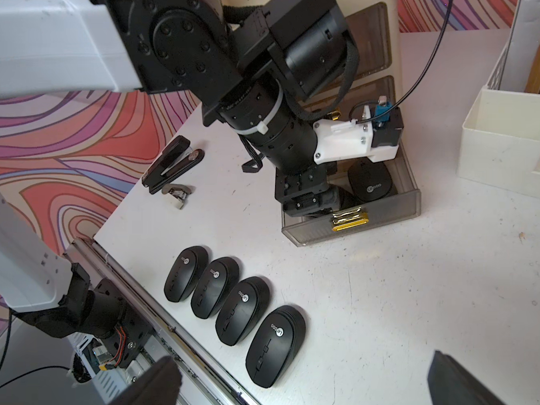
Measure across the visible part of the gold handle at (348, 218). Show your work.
Real span ≈ 4.9 cm
Opposite edges: (332, 223), (367, 214)
Span in pixels = √((367 − 332)² + (223 − 214)²) = 36 px
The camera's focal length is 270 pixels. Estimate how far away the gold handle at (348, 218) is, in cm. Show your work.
Depth = focal length × real span / span in pixels = 270 × 4.9 / 36 = 36.8 cm
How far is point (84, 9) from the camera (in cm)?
16.2
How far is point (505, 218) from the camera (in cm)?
35.3
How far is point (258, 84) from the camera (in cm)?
23.2
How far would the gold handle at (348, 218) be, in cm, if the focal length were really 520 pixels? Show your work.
Depth = focal length × real span / span in pixels = 520 × 4.9 / 36 = 70.8 cm
